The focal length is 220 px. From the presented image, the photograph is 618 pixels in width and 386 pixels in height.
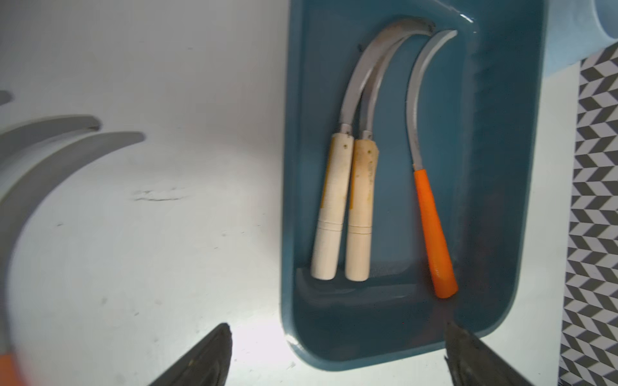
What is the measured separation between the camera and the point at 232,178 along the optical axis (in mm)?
192

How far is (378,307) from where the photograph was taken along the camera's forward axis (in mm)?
223

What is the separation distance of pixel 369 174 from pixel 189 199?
0.16 m

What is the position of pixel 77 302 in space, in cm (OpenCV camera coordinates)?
(-17.8, 7.3, 16.0)

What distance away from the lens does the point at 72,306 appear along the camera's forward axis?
159mm

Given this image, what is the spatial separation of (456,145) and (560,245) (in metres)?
0.35

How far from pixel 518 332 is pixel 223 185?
520mm

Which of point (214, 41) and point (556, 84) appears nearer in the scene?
point (214, 41)

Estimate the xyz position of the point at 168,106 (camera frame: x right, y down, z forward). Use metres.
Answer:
(-0.117, -0.068, 0.171)

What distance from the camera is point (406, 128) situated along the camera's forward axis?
249mm

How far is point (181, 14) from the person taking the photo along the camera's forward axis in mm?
171

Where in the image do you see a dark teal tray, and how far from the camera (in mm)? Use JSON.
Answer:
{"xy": [502, 166], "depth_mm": 239}

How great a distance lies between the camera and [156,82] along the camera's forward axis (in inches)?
6.61

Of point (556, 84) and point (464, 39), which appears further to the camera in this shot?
point (556, 84)

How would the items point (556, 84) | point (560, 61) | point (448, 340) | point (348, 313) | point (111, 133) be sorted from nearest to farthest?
point (448, 340)
point (111, 133)
point (348, 313)
point (560, 61)
point (556, 84)

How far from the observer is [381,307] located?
224mm

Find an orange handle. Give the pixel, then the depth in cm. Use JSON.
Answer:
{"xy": [435, 234], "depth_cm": 24.5}

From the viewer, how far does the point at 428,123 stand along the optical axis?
0.26 metres

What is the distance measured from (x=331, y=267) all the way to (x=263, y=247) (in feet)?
0.22
